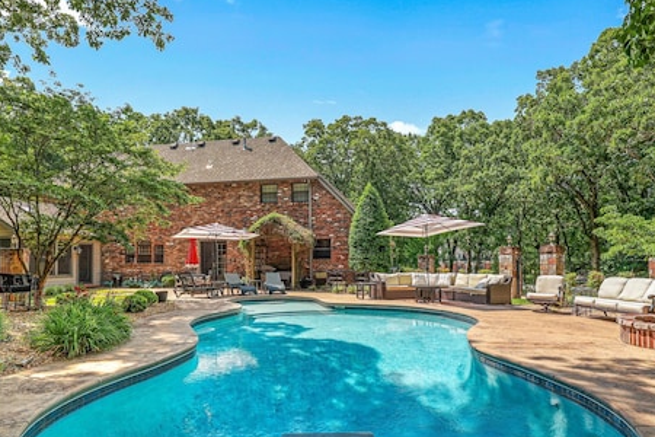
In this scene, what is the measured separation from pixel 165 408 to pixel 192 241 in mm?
15344

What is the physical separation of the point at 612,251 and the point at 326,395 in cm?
1092

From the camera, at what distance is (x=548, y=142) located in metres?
17.9

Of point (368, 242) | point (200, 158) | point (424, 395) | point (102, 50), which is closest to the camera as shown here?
point (424, 395)

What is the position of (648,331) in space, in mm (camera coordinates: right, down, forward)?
(5171, 1830, 6742)

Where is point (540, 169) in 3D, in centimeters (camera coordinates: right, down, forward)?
(824, -183, 1668)

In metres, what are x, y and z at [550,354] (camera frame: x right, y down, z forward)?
(3.38, 2.07, 6.29)

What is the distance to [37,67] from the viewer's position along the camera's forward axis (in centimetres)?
859

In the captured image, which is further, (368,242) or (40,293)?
(368,242)

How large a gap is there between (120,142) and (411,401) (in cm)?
829

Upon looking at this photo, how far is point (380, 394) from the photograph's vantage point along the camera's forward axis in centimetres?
561

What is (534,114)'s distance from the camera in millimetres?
19226

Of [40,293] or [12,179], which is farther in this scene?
[40,293]

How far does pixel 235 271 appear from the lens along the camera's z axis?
20.8 meters

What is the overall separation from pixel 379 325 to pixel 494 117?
663 inches

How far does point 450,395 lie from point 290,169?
1622cm

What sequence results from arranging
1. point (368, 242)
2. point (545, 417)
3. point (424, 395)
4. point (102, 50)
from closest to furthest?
point (545, 417) < point (424, 395) < point (102, 50) < point (368, 242)

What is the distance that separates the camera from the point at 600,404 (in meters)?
4.25

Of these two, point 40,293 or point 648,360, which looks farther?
point 40,293

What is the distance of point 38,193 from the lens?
9.56m

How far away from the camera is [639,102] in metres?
13.5

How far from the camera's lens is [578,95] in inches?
699

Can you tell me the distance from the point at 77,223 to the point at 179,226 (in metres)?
10.3
